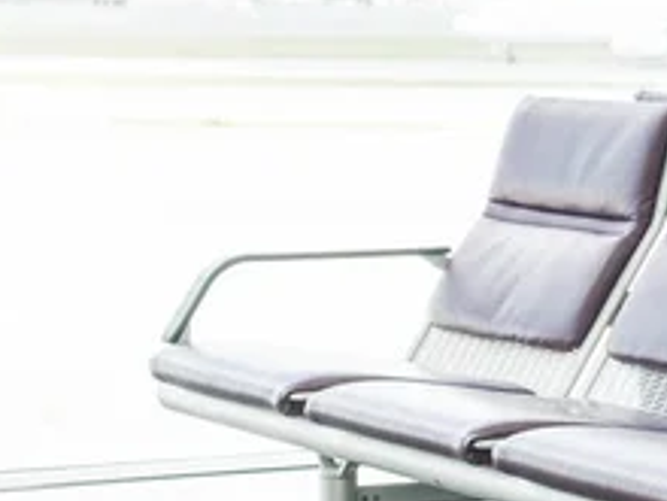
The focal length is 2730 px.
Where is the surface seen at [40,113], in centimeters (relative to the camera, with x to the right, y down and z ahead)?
(-77, -36, 725)

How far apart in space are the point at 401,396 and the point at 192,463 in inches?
96.9

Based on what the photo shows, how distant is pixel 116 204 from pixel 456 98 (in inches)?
38.9

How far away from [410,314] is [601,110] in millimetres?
2503

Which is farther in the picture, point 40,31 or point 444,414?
point 40,31

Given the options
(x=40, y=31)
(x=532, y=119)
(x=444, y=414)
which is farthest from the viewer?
(x=40, y=31)

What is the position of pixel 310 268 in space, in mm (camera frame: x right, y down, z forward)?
(-64, 51, 7683)

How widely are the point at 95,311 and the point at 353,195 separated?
792 mm

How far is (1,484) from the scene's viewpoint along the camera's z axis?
679 centimetres

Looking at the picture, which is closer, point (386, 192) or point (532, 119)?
point (532, 119)

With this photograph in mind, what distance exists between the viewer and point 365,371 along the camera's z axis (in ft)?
16.4

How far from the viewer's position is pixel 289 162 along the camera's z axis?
24.8 ft

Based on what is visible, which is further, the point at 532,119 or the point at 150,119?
the point at 150,119

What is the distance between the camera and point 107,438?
720 cm

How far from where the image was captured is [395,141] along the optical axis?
762cm

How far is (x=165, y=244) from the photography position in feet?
24.8

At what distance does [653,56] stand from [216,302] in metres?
1.44

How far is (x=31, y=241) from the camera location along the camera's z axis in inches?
289

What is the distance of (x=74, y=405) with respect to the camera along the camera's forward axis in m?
7.30

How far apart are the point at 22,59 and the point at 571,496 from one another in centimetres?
339

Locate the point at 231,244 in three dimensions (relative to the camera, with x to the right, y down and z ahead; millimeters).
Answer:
(-279, -16, 7522)

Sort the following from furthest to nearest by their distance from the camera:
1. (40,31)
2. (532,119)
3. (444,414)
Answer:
(40,31), (532,119), (444,414)

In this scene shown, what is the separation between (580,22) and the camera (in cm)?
770
